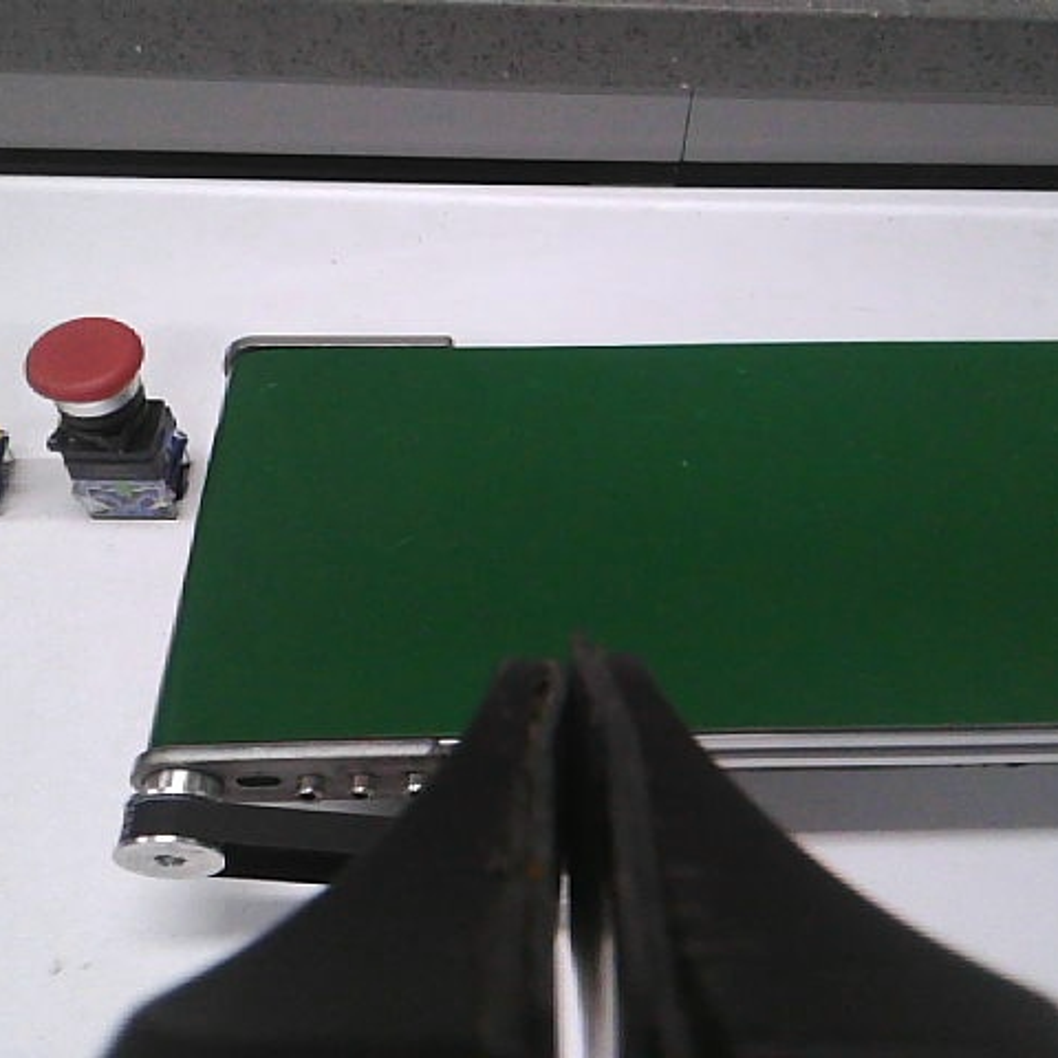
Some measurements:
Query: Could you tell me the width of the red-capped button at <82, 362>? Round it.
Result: 4 centimetres
